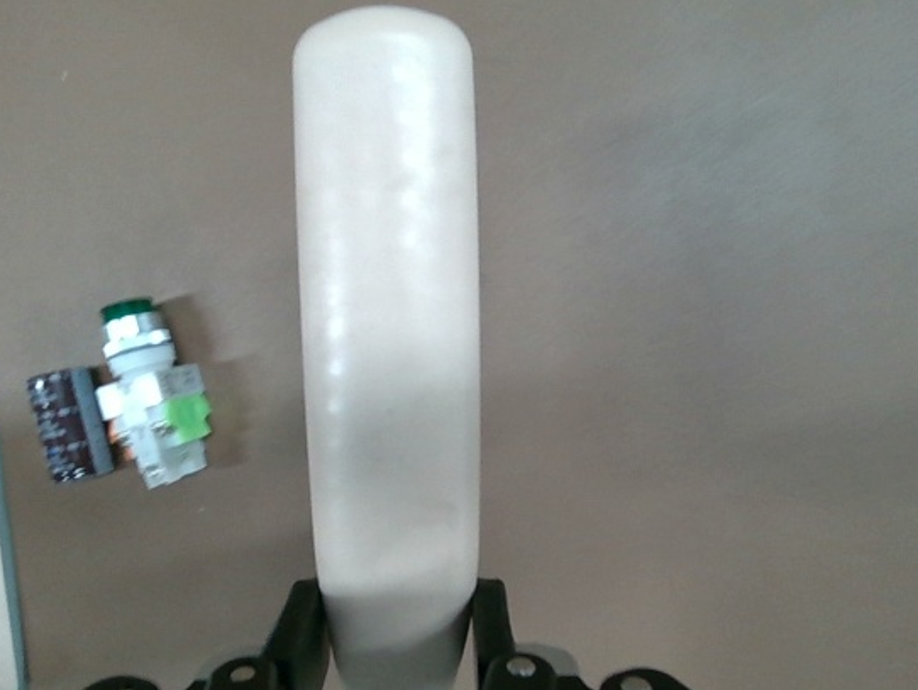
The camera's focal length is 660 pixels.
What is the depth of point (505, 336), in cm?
28.1
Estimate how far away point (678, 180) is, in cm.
26.1
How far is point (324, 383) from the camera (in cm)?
13.1
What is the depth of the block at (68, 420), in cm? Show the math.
Real span ≈ 5.1 cm
Edges: (58, 372), (82, 479)
Span in the image = √((82 - 58)² + (479 - 372)²) = 110 px
Depth = focal length · real span / span in the image = 660 · 5.1 / 110 = 30.6 cm
